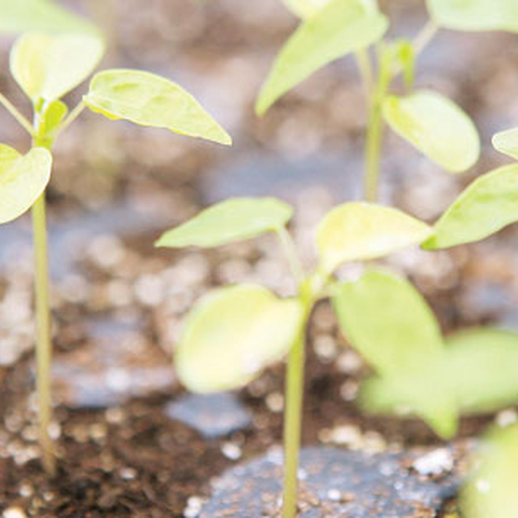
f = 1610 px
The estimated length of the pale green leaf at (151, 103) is 2.4cm.
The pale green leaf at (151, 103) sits 25.9cm from the camera.
